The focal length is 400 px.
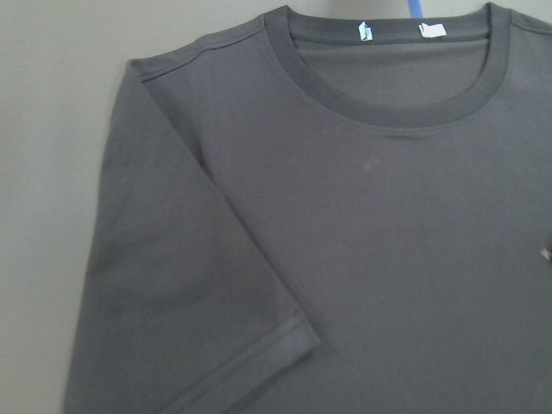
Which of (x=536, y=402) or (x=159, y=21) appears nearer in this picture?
(x=536, y=402)

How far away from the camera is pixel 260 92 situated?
0.966ft

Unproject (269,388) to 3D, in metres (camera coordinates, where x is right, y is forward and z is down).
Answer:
(-0.004, 0.234, 0.105)

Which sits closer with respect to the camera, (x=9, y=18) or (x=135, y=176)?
(x=135, y=176)

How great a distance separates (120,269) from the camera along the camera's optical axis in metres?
0.251

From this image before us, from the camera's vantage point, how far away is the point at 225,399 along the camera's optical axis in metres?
0.231

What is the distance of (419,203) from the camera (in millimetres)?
275

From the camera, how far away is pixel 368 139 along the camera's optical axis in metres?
0.288

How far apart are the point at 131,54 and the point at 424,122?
0.222 metres

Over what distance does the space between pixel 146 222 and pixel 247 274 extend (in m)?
0.074

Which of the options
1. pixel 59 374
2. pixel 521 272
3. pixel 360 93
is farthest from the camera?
pixel 360 93

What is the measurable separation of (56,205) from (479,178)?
0.946 feet

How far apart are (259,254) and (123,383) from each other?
0.108 m

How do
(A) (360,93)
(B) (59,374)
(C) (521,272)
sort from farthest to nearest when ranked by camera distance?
(A) (360,93), (C) (521,272), (B) (59,374)

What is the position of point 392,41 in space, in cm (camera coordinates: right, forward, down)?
(9.0, 31.3, -13.1)

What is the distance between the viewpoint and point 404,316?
251 mm

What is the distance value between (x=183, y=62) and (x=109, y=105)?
0.205 ft

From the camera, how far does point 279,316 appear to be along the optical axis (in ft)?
0.810

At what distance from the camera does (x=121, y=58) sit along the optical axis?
29.7 centimetres

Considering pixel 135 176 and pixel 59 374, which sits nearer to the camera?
pixel 59 374

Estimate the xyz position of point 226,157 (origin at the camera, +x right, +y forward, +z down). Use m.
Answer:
(-0.035, 0.278, -0.036)

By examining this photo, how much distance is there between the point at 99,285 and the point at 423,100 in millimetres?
259

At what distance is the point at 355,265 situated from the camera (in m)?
0.259
